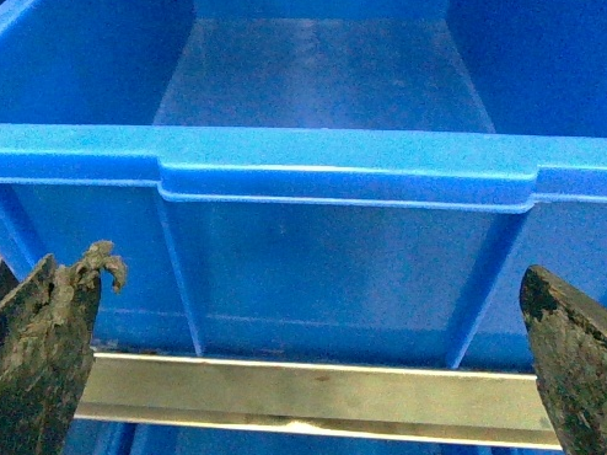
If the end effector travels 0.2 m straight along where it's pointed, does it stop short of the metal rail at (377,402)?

no

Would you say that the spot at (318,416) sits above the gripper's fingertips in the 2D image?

no

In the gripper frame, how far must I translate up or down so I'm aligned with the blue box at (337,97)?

down by 0.115 m

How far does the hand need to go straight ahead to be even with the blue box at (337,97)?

0.377 m

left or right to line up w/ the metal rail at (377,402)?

right

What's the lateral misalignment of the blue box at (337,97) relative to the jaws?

right by 0.057 m

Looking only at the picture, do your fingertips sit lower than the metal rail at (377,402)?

no

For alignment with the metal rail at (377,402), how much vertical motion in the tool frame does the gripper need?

down by 0.178 m

